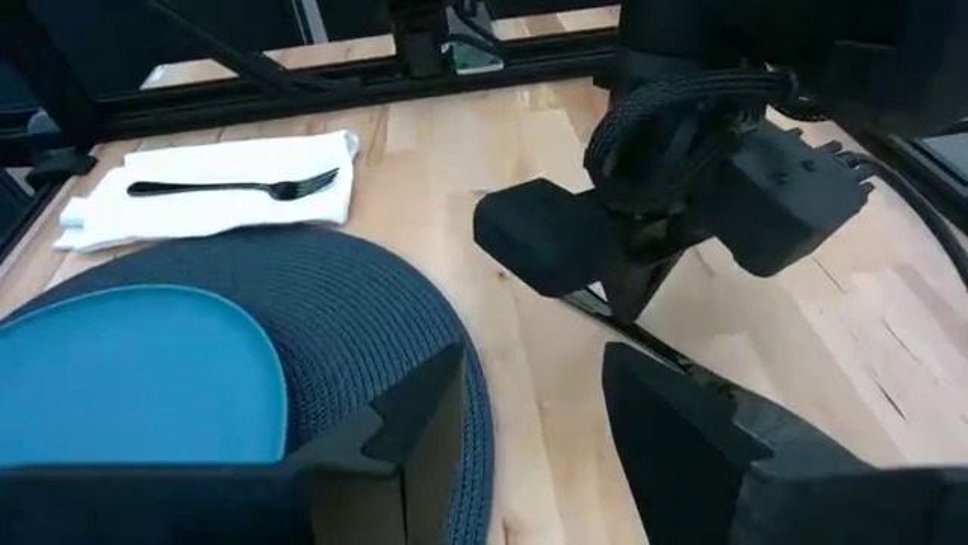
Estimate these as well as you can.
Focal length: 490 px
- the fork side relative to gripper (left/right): left
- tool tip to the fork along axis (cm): 32.4
